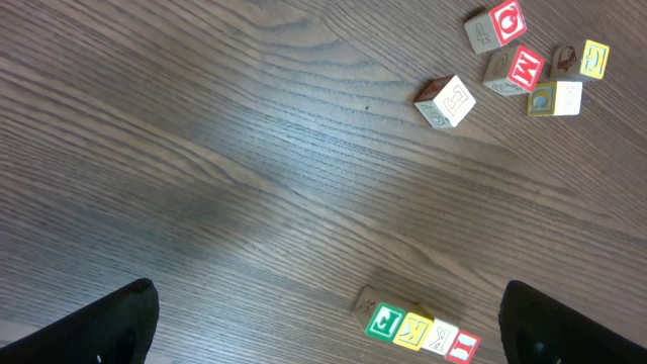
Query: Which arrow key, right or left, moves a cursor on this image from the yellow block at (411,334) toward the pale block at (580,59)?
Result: Right.
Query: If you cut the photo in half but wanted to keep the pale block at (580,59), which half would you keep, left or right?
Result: Right.
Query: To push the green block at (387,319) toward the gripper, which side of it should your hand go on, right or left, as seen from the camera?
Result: Right.
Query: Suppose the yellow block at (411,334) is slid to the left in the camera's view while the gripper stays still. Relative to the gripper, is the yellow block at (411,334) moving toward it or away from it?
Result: Toward it.
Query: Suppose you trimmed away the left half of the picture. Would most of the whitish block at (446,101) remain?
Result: Yes.
